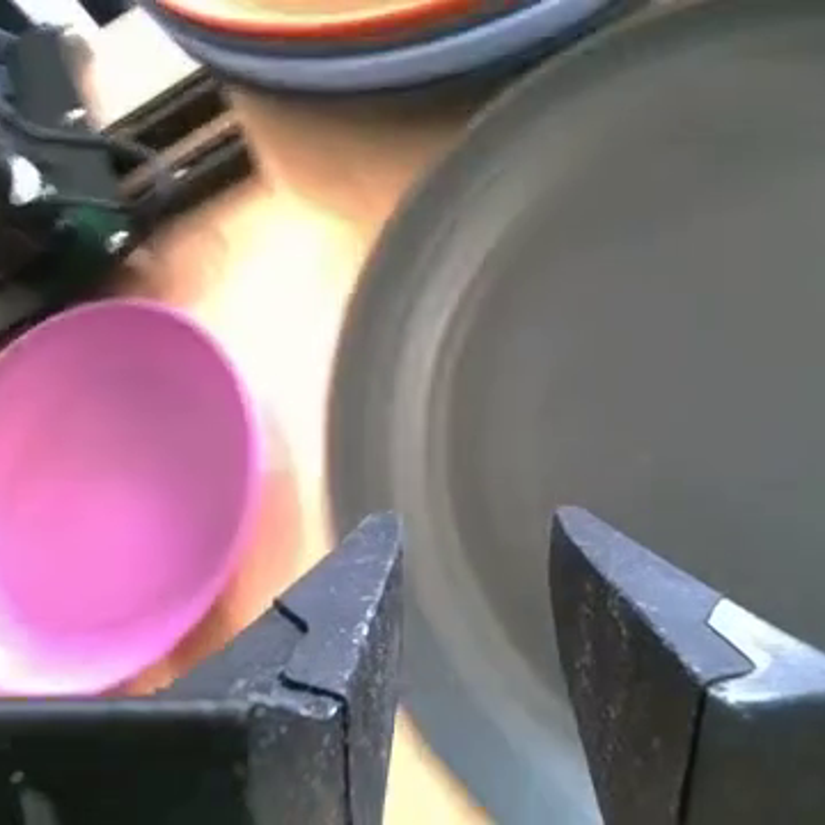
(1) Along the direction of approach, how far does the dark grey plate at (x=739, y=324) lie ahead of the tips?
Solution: approximately 63 mm
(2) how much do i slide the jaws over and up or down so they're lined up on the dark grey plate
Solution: right 62 mm / up 17 mm
